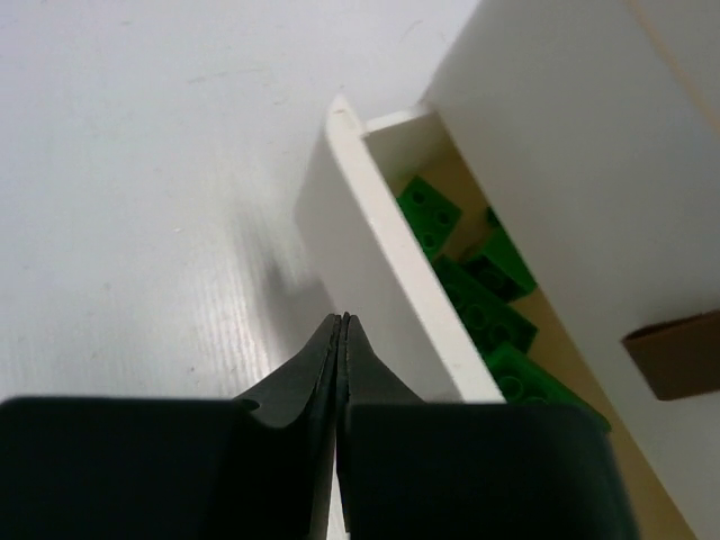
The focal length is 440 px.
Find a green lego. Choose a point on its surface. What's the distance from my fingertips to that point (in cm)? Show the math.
Where the fingertips would meet: at (341, 325), depth ≈ 14.9 cm
Green lego: at (431, 214), depth ≈ 21.8 cm
Forward = object depth − fingertip depth = 21.8 − 14.9 = 6.9 cm
Right of the fingertips ≈ 4.1 cm
Down from the fingertips ≈ -4.7 cm
Straight-line distance = √(forward² + right² + down²) = √(6.9² + 4.1² + (-4.7)²) = 9.3 cm
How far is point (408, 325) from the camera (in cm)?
15.9
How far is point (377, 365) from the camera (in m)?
0.101
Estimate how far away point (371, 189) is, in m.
0.160
